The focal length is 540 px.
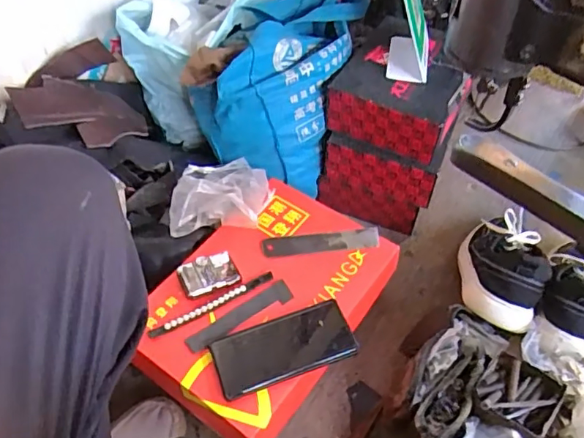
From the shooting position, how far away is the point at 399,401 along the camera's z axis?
0.622m

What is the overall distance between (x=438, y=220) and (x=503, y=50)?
59.3 centimetres

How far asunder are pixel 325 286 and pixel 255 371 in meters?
0.135

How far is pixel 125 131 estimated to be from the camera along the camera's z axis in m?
0.735

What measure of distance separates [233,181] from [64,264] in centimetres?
34.7

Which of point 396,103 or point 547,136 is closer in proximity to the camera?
point 396,103

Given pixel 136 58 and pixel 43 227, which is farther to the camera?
pixel 136 58

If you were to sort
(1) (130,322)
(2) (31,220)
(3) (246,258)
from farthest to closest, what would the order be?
(3) (246,258), (1) (130,322), (2) (31,220)

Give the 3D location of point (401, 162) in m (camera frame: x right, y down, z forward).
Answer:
(0.154, -0.080, 0.754)

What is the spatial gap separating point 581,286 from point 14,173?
2.048ft

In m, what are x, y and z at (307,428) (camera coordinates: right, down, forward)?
(0.019, 0.266, 0.680)

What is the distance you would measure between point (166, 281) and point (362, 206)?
0.333m

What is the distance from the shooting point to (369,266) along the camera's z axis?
676 mm

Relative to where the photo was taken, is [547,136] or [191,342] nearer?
[191,342]

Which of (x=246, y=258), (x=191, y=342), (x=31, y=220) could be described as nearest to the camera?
(x=31, y=220)

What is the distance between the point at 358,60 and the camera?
768 mm

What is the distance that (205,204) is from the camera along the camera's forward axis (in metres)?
0.695

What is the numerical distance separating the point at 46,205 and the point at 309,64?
1.482 ft

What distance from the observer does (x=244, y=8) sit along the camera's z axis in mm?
798

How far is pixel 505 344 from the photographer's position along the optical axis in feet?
2.087

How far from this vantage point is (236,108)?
718 millimetres

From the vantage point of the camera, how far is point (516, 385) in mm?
592

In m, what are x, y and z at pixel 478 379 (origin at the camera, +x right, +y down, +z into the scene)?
(0.207, 0.177, 0.591)
